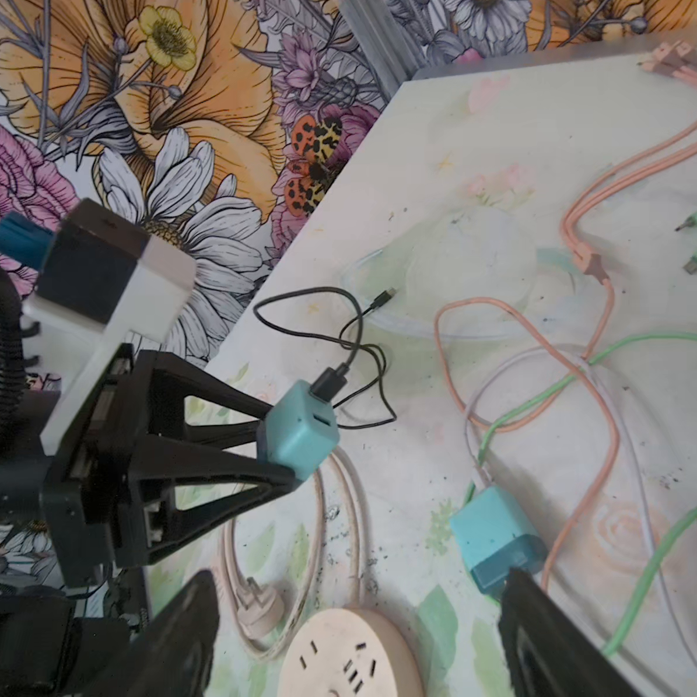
Please say if the smaller teal charger at (497, 542) is on the left or right of the tool. Reply in plain English. Horizontally, the smaller teal charger at (497, 542) is offset from the gripper to the right.
